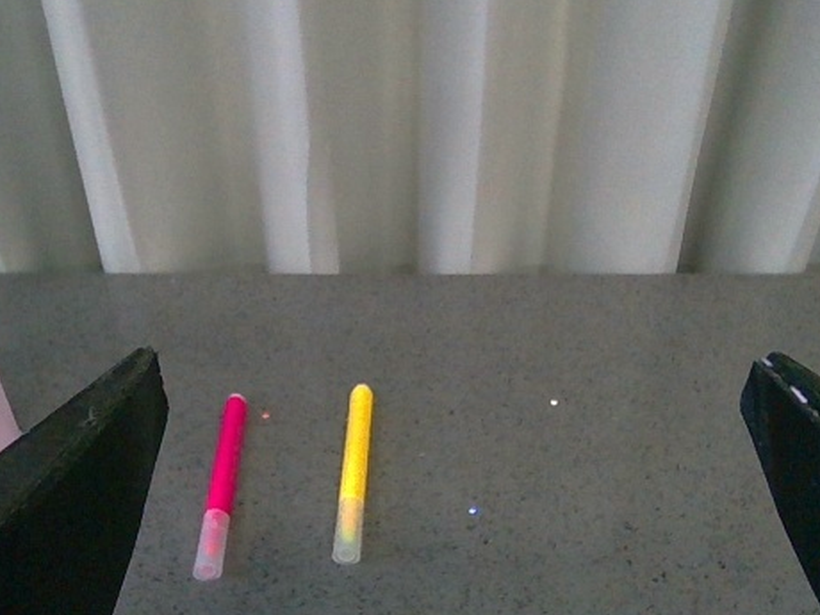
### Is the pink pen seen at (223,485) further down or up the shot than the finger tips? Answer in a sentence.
In the shot, the pink pen seen at (223,485) appears further down.

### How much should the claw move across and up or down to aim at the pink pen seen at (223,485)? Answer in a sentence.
104 mm to the left and 282 mm down should do it.

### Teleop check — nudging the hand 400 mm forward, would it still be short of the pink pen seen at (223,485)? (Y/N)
N

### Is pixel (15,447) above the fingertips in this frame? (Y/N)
N.

